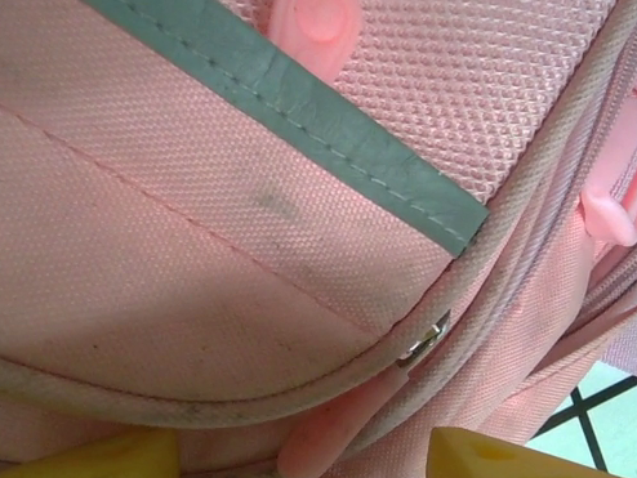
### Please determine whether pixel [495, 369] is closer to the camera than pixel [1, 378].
No.

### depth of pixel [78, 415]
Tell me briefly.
Roughly 77 millimetres from the viewpoint.

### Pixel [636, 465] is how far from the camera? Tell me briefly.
Roughly 172 millimetres.

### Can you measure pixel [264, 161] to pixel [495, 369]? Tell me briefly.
Estimated: 70 millimetres.

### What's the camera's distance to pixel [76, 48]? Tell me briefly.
About 65 millimetres.

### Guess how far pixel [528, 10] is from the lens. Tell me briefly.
Roughly 80 millimetres from the viewpoint.

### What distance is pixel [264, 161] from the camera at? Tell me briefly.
About 73 millimetres.

